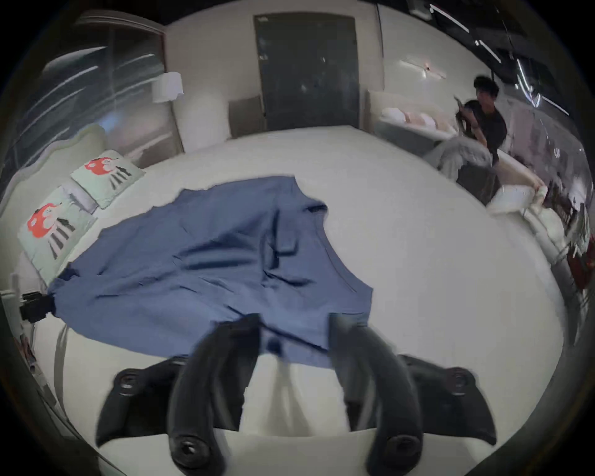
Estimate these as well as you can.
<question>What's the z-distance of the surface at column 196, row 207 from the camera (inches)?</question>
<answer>It's 12.2 in away.</answer>
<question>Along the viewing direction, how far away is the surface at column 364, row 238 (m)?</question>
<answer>Depth: 0.230 m.</answer>
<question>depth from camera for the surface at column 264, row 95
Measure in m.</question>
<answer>About 1.911 m.</answer>
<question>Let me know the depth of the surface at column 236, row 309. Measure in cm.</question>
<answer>16.4 cm, roughly.</answer>
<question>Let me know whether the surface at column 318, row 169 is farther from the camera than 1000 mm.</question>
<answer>No</answer>
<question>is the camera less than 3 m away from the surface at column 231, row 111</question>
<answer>Yes</answer>
